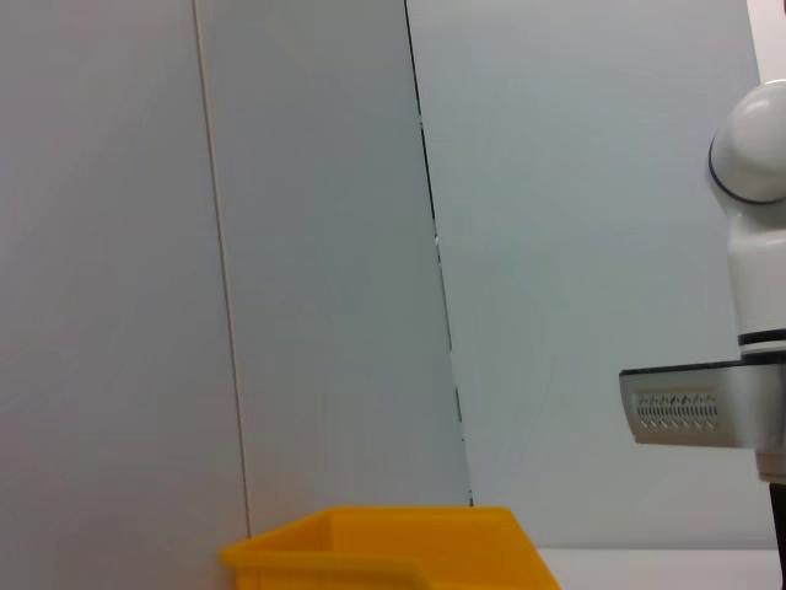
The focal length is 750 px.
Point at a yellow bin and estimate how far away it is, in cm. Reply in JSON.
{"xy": [446, 543], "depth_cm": 64.4}
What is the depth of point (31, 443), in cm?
47.9
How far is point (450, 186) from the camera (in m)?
1.01
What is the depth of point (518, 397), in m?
0.97
